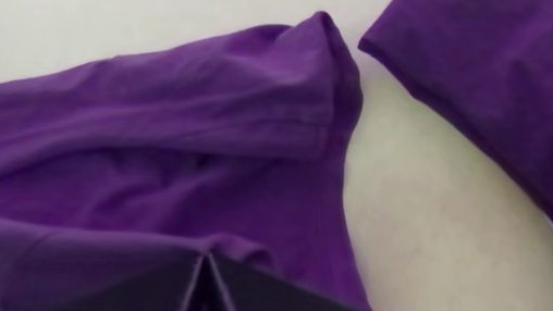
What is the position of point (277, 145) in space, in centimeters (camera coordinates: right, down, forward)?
(0.0, -0.6, 20.3)

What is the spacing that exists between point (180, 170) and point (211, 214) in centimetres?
3.4

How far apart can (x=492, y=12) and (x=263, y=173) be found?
177 mm

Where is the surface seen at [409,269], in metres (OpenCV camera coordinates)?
(0.080, 0.065, 0.202)

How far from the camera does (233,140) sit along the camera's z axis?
20.5 cm

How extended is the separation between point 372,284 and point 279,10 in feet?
0.68

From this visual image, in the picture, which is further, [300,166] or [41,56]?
[41,56]

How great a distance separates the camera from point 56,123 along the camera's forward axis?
0.23 metres

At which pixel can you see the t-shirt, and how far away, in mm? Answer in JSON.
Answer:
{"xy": [121, 178], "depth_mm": 220}

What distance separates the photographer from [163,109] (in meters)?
0.21

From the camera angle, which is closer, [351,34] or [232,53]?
[232,53]

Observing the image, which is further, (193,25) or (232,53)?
(193,25)

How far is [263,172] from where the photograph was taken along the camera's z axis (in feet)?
0.72

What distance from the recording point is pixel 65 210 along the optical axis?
222 millimetres

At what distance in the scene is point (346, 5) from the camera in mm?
272

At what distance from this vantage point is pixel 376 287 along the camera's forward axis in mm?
200

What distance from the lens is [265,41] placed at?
0.22 m

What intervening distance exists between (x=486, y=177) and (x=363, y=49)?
0.12m
